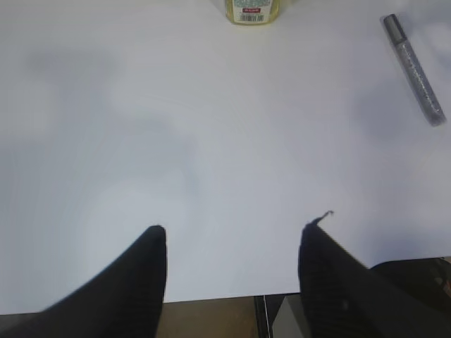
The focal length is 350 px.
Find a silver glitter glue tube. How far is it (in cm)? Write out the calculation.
Location: (414, 69)
Endpoints: (387, 16), (439, 125)
Size in pixels = √((439 − 387)² + (125 − 16)²) = 121 px
Physical size ≈ 13.1 cm
Distance = focal length × physical size ÷ size in pixels = 350 × 13.1 ÷ 121 = 37.9 cm
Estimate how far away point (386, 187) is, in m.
0.37
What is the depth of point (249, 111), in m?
0.39
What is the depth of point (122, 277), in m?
0.09
